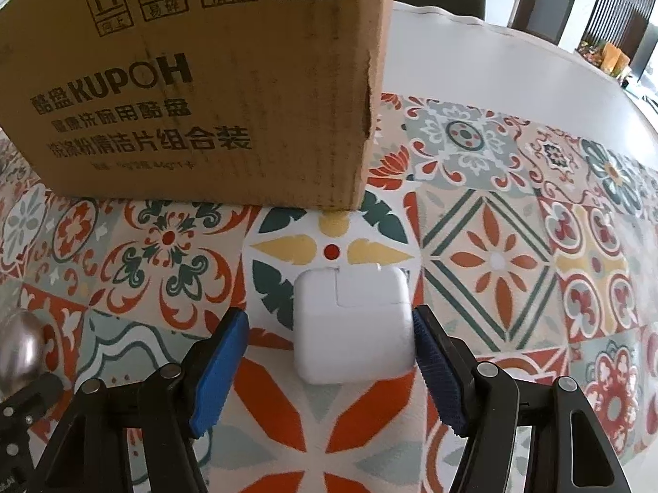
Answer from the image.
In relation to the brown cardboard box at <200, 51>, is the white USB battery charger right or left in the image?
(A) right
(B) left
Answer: (A)
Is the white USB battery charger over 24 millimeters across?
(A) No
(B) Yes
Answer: (B)
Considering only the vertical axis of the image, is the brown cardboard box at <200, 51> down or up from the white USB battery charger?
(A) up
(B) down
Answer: (A)
